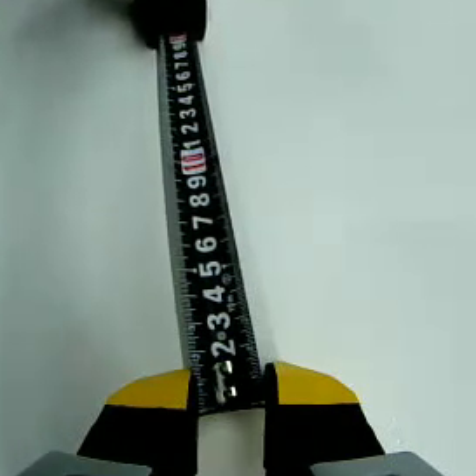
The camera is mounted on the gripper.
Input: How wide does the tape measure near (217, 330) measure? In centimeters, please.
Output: 2.4 centimeters
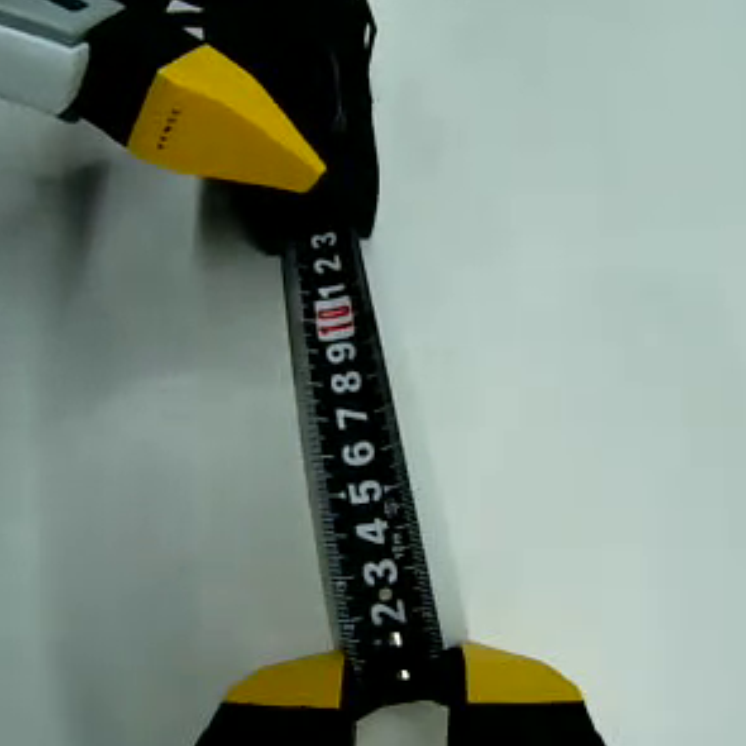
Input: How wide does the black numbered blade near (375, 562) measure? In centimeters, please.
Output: 2.2 centimeters
